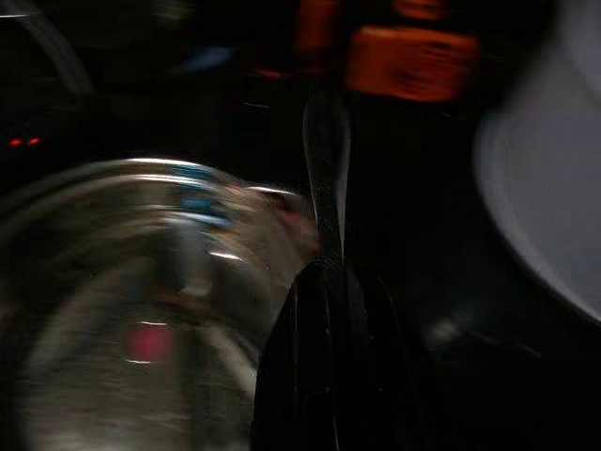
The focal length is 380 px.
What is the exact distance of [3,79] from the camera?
0.868 feet

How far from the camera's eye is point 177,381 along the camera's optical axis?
0.614 feet

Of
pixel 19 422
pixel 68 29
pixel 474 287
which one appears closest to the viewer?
pixel 19 422

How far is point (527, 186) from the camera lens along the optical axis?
231mm

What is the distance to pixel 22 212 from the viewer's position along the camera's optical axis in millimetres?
191

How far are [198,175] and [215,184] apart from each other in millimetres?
11

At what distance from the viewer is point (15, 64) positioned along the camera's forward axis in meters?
0.27

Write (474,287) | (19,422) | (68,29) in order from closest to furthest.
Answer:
(19,422) → (474,287) → (68,29)

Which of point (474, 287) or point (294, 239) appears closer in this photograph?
point (294, 239)

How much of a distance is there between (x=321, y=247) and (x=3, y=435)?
17.9cm

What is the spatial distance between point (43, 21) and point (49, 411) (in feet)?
0.90

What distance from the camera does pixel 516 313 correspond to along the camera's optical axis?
0.756 ft

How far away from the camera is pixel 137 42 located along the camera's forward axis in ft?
0.98

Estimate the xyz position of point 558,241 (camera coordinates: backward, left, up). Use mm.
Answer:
(-217, -144, -14)

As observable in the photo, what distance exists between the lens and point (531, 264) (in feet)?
0.77

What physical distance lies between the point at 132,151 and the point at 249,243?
0.13 m

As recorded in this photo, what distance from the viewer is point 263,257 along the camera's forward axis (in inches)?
8.12

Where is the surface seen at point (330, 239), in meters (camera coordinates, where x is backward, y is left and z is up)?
(-0.106, -0.007, -0.006)

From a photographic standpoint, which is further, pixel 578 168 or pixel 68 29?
pixel 68 29

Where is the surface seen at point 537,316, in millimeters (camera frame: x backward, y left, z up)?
(-230, -141, -60)

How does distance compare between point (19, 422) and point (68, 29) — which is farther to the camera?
point (68, 29)

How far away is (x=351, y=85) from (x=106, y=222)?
216mm

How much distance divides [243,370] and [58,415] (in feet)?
0.29
